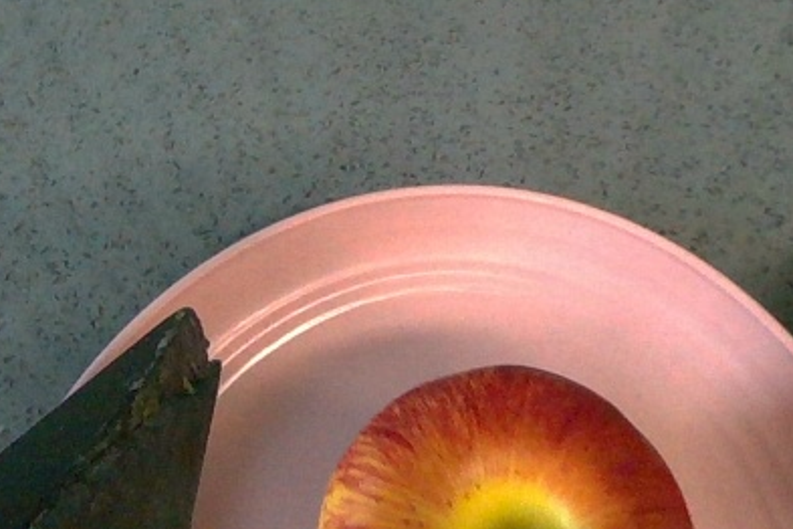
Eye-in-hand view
Which direction, right or left, gets the plate near <372, 295> over to the apple?
right
With the plate near <372, 295> as the destination, does the apple travel closer to the camera or farther from the camera?
farther
In screen terms, is the apple up or down from the plate near <372, 295>?
down
